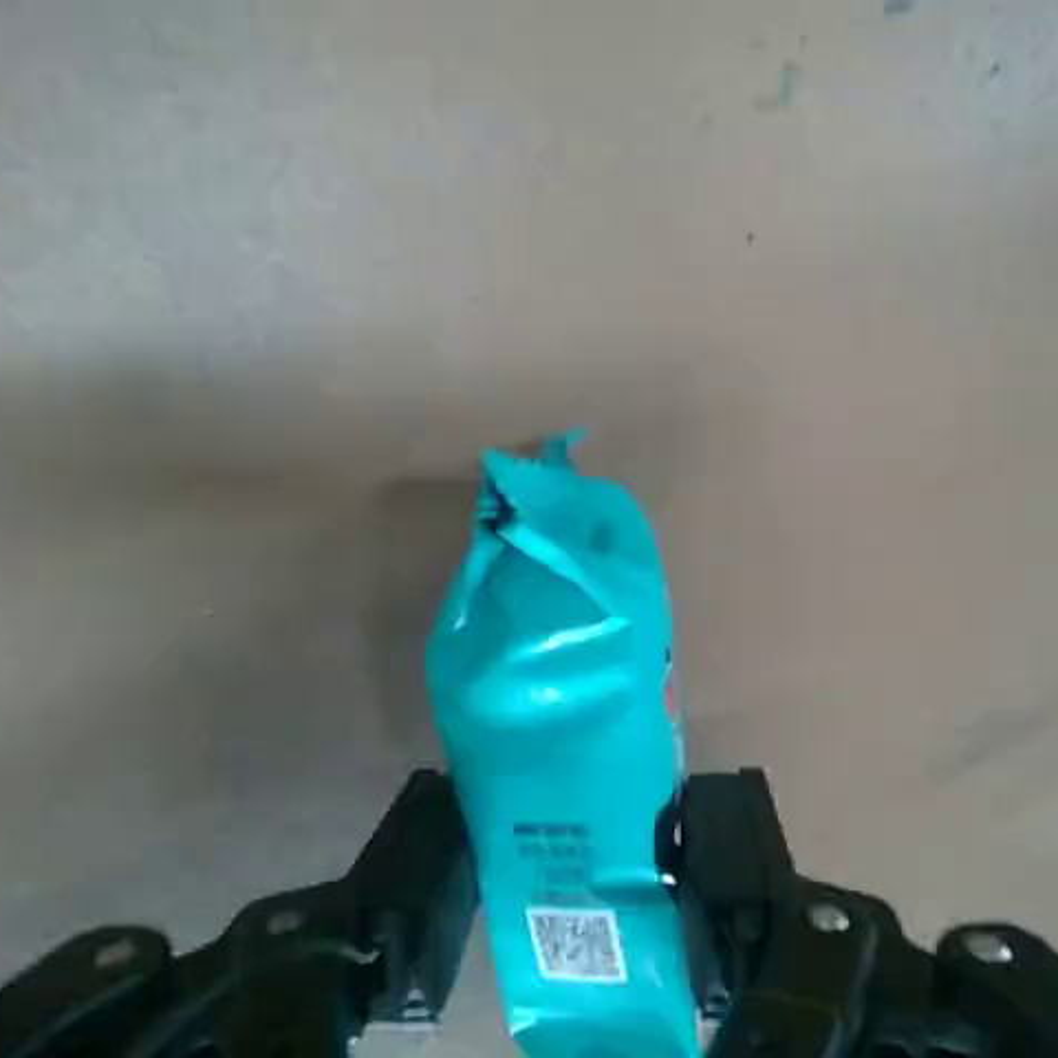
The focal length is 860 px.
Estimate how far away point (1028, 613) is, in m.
0.245
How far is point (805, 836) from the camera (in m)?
0.228
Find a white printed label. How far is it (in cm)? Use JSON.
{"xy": [576, 937], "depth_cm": 12.7}
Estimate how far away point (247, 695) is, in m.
0.163
